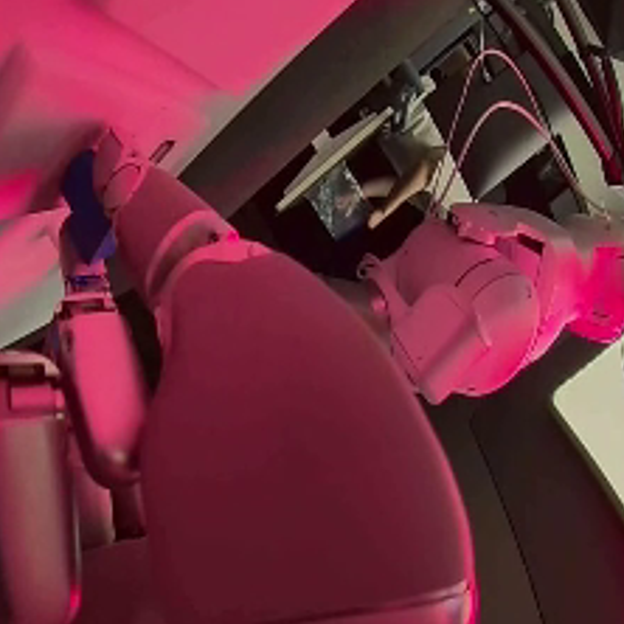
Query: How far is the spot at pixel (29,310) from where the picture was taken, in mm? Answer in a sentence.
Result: The spot at pixel (29,310) has a depth from the camera of 203 millimeters.
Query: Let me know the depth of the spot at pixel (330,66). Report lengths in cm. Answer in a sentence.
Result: Relative to the camera, the spot at pixel (330,66) sits at a depth of 29.1 centimeters.
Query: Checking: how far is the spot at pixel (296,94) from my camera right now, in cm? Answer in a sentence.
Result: The distance from the camera to the spot at pixel (296,94) is 28.5 centimeters.
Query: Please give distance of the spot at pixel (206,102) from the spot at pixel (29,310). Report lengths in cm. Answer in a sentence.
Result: The spot at pixel (206,102) and the spot at pixel (29,310) sit about 16.7 centimeters from each other.
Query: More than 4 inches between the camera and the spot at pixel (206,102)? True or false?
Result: True.
